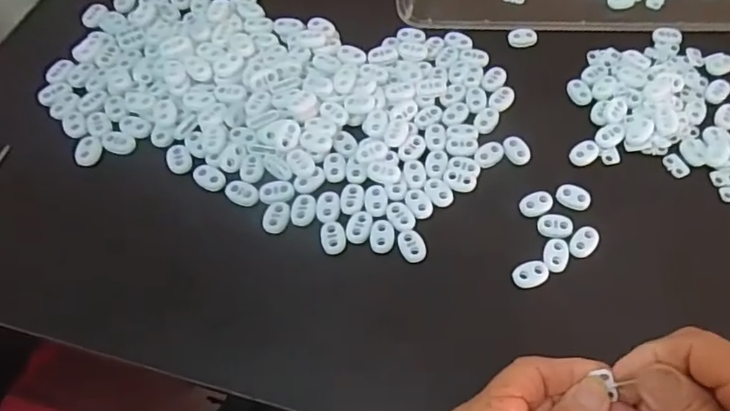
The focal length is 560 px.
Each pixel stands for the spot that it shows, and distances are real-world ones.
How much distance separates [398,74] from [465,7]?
97 millimetres

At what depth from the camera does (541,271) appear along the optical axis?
1.094 ft

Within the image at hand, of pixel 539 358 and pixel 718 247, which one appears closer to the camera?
pixel 539 358

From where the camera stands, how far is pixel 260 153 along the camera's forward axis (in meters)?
0.398

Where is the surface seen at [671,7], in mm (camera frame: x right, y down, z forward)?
(254, -165, 441)

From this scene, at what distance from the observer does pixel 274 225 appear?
1.213 feet

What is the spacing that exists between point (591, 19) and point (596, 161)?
14.1 centimetres

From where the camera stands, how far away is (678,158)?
0.367 m

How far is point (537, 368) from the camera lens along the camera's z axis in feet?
0.831

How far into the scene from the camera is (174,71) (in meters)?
0.433

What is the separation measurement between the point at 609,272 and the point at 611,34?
0.211 metres

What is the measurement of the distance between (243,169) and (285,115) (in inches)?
1.91

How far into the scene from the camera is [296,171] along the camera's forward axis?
384mm

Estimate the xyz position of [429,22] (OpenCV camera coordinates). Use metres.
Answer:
(0.053, -0.145, 0.452)

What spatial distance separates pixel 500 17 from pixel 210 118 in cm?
23.6

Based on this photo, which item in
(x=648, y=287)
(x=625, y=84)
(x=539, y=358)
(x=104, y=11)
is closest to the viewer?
(x=539, y=358)

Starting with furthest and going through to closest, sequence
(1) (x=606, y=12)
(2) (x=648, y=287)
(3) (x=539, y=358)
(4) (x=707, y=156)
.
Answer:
(1) (x=606, y=12), (4) (x=707, y=156), (2) (x=648, y=287), (3) (x=539, y=358)

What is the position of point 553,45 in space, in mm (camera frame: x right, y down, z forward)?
(150, -127, 432)

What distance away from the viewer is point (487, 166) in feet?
1.243

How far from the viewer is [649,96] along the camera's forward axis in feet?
1.268

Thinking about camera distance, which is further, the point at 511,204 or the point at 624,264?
the point at 511,204

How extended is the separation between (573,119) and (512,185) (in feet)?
0.240

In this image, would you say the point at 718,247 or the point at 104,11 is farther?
the point at 104,11
